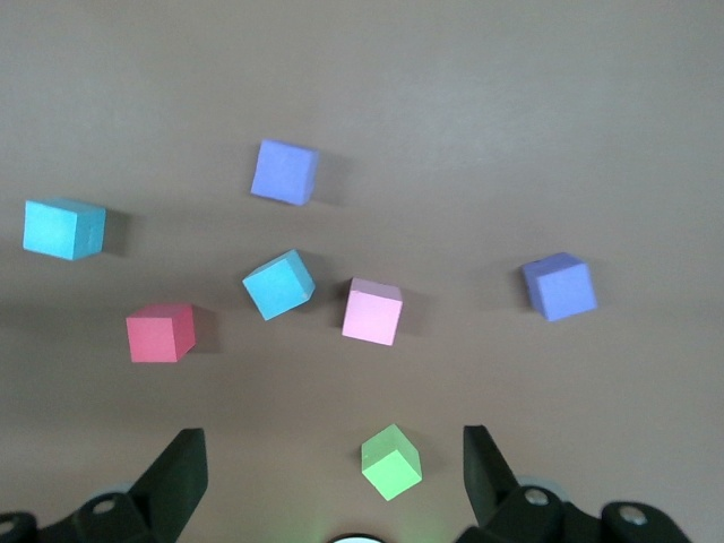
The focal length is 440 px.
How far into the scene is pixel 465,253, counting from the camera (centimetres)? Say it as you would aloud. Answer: Fifty-seven centimetres.
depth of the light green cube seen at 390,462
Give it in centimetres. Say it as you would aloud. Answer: Fifty-nine centimetres.
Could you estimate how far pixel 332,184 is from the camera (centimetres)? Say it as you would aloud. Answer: Fifty-five centimetres.
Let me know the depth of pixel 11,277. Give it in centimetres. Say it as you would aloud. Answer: Fifty-nine centimetres.
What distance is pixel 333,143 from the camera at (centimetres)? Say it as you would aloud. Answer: Fifty-four centimetres.
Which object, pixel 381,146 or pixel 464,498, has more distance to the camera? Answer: Pixel 464,498.
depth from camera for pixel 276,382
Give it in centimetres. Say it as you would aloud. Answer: Sixty-two centimetres.
